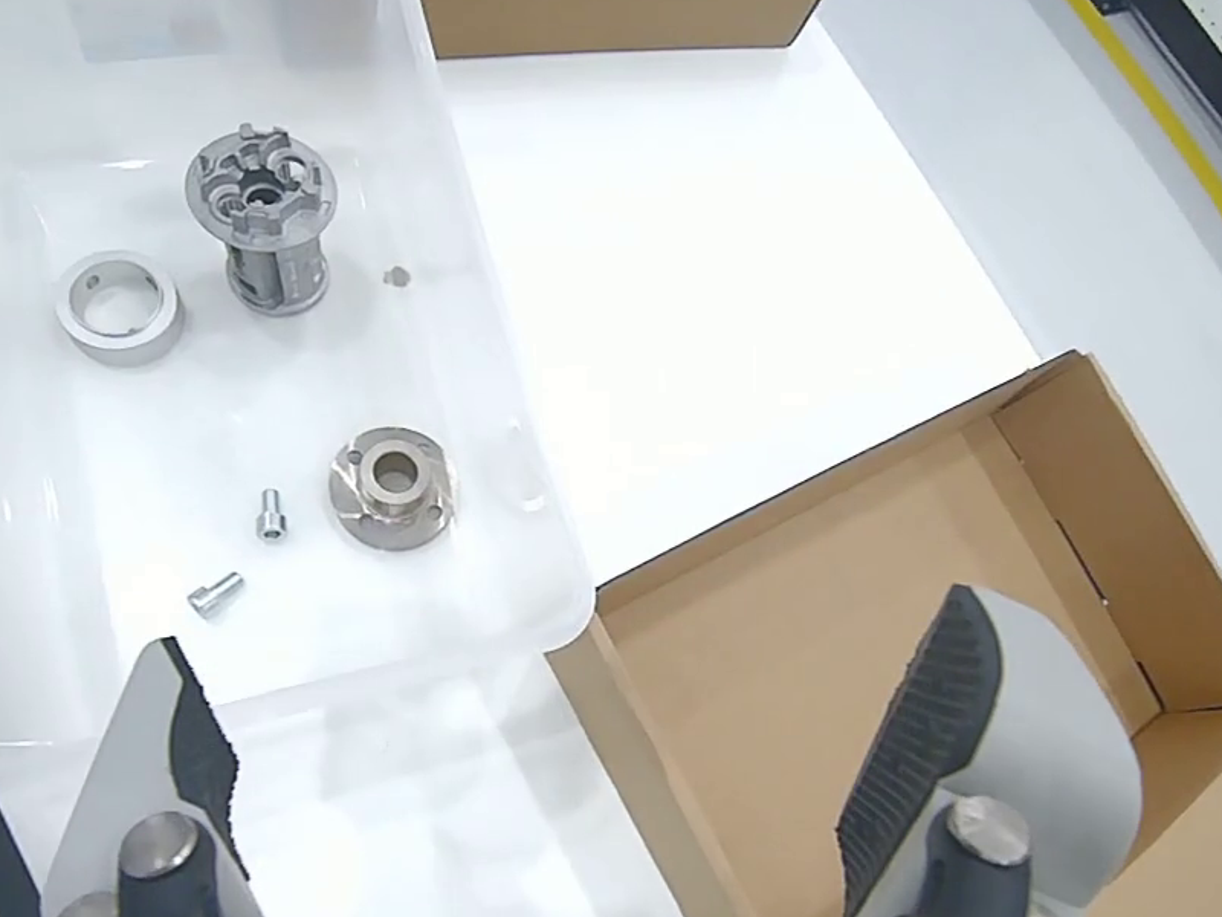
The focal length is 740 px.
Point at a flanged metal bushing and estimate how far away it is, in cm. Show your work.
Location: (260, 191)
Endpoints: (225, 242), (335, 186)
Apparent size = sqrt((335 - 225)^2 + (242 - 186)^2) = 123 px
Actual size ≈ 4.8 cm
Distance from the camera = focal length * actual size / apparent size = 740 * 4.8 / 123 = 28.9 cm
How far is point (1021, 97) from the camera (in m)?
1.32
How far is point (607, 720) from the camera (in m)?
0.28
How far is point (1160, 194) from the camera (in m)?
1.33
